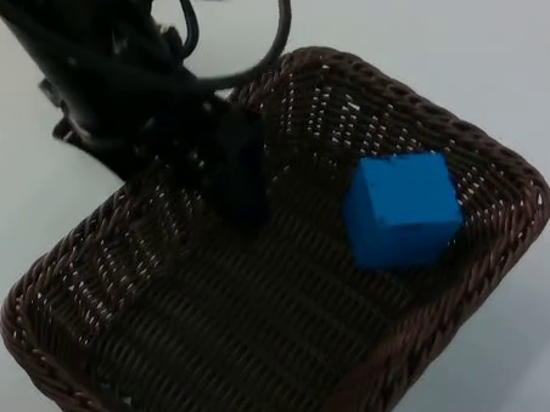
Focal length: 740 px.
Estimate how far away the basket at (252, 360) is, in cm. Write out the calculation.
True size ~ 18.3 cm
Opposite edges: (160, 170), (408, 387)
Size in pixels = sqrt((408 - 160)**2 + (387 - 170)**2) = 330 px
Distance = focal length * true size / size in pixels = 740 * 18.3 / 330 = 41.0 cm
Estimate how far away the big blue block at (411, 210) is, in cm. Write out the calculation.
True size ~ 7.0 cm
Opposite edges: (344, 216), (459, 207)
Size in pixels = sqrt((459 - 344)**2 + (216 - 207)**2) = 115 px
Distance = focal length * true size / size in pixels = 740 * 7.0 / 115 = 45.0 cm
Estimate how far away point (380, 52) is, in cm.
58.6
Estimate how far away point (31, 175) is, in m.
0.522
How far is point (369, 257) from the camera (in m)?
0.453
